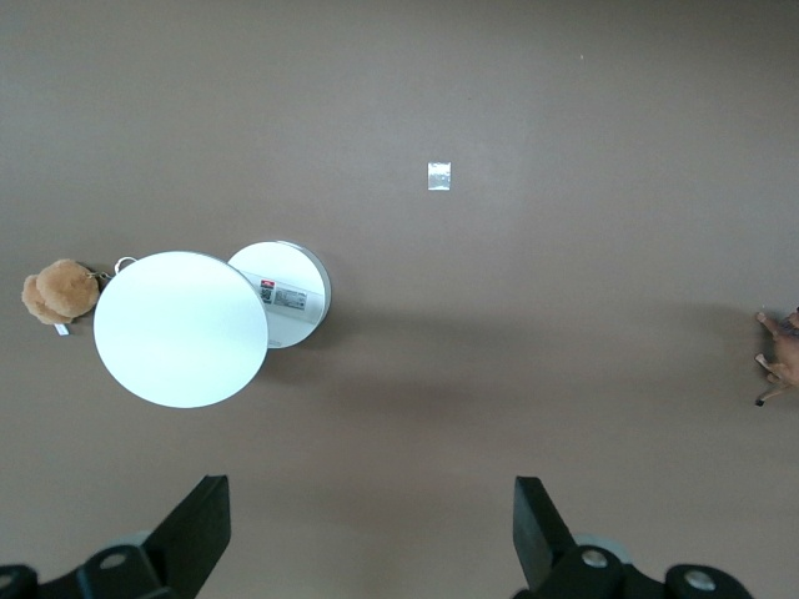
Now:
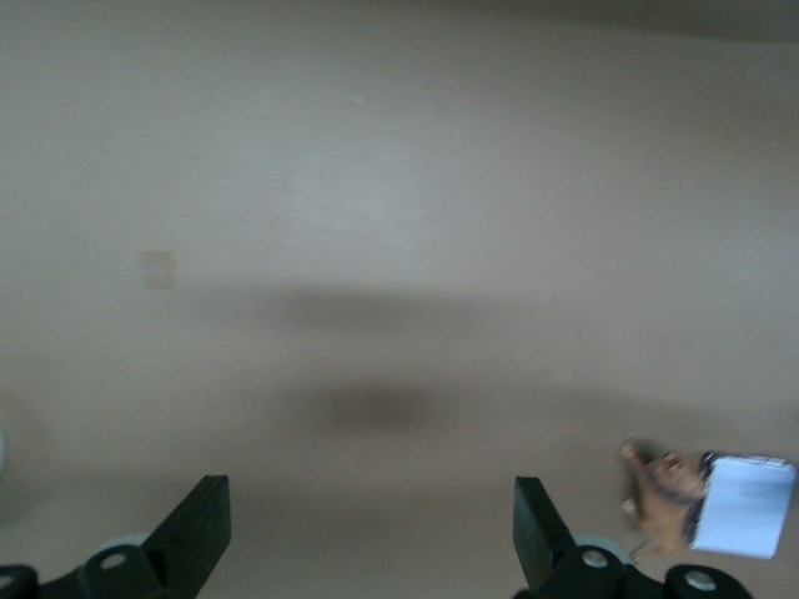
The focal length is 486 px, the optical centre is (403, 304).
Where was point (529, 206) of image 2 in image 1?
[698, 131]
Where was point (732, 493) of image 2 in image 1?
out of view
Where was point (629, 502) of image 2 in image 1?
[760, 356]
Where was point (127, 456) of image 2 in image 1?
[406, 304]
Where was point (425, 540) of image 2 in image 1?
[605, 376]
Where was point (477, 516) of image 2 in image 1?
[644, 360]
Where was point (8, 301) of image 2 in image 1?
[339, 194]
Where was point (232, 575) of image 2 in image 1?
[469, 393]
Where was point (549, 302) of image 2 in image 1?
[708, 202]
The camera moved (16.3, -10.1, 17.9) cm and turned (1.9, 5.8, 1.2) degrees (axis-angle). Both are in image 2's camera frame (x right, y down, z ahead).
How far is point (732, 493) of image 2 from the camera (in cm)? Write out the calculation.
Same point in image 1: out of view, so can't triangulate
Depth by eye ≈ 41.8 cm
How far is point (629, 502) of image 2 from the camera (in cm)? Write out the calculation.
Same point in image 1: (760, 356)
Lens distortion: small
Without the rotation = (760, 356) rotated by (-1.9, -5.8, -1.2) degrees = (691, 362)
Disparity in y = 362 - 502 = -140 px
Pixels from centre = 362 - 304 = 58 px
Depth = (focal length * move down - pixels from centre * move ahead) / disparity = (486 * (-10.1) - 58 * 17.9) / (-140) = (-4908.6 - 1038.2) / (-140) = -5946.8 / (-140) = 42.5 cm
